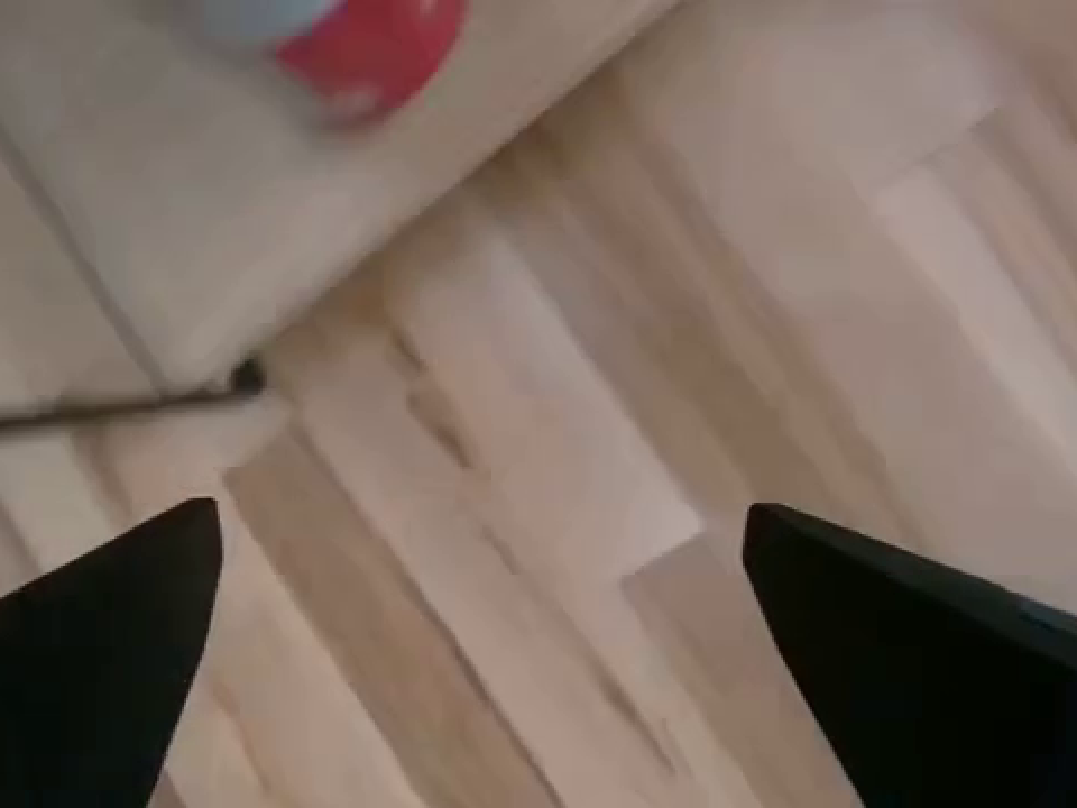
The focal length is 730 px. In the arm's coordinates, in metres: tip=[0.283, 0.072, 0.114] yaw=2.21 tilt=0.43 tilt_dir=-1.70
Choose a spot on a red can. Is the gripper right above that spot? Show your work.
Red can: at (353, 46)
Spot straight below the gripper: (591, 438)
Error right in the image ≈ -0.039 m
Error up in the image ≈ 0.088 m
Image right, in the arm's axes = (cos(yaw), sin(yaw)) = (cos(2.21), sin(2.21)) = (-0.597, 0.803)
Image up, in the arm's axes = (-sin(yaw), cos(yaw)) = (-0.803, -0.597)
Move = error right × image right + error up × image up = -0.039 × (-0.597, 0.803) + 0.088 × (-0.803, -0.597) = (-0.047, -0.084) m
Goal = tip + move = (0.283, 0.072) + (-0.047, -0.084) = (0.236, -0.012) m
Distance to move = √((-0.047)² + (-0.084)²) = 0.096 m
Lined up (within 0.02 m)? 0.096 ≥ 0.02, so no
